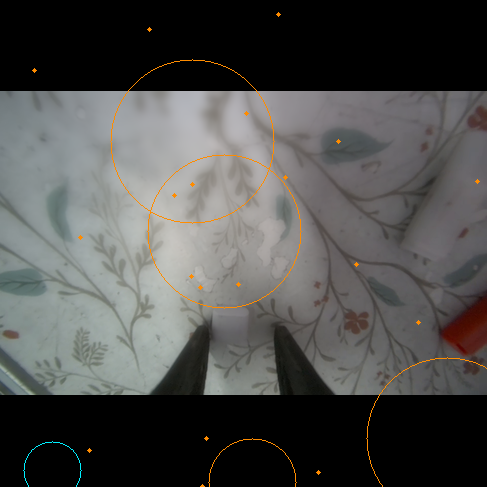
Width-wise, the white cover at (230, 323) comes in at 0.8 inches.
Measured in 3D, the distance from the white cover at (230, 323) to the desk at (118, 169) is 3.5 inches.
